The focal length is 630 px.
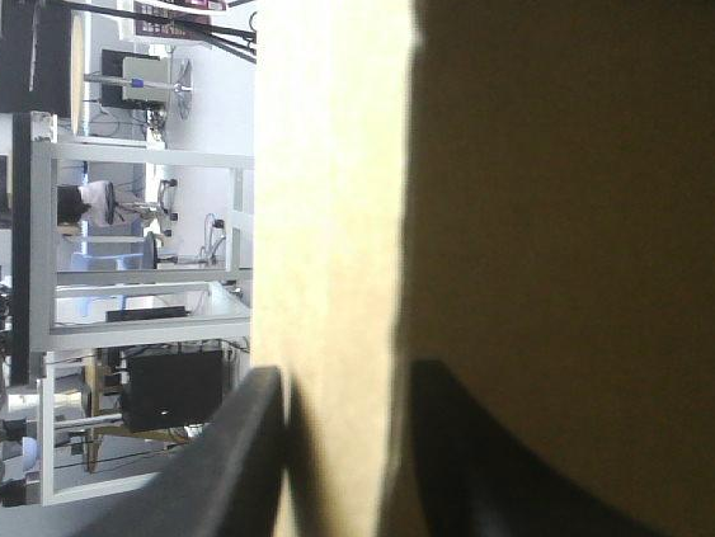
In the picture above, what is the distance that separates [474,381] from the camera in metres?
0.119

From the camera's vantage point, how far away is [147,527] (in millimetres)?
70

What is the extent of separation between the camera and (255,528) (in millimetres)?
92

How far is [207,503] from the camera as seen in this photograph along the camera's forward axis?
74 mm

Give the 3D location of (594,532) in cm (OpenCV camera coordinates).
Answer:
(2.4, 2.7, 6.7)

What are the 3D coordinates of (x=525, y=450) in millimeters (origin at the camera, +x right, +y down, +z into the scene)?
(22, 24, 86)

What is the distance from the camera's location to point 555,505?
2.86 inches

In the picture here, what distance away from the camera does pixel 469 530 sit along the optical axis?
0.077m

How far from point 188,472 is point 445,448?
3.6cm

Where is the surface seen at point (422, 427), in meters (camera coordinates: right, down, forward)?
(0.010, 0.026, 0.103)

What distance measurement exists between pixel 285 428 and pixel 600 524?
0.062m

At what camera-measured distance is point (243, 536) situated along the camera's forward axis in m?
0.082

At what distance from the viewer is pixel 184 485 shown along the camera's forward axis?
7.8cm

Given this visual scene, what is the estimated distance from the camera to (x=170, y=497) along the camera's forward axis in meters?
0.076

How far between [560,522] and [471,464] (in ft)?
0.050
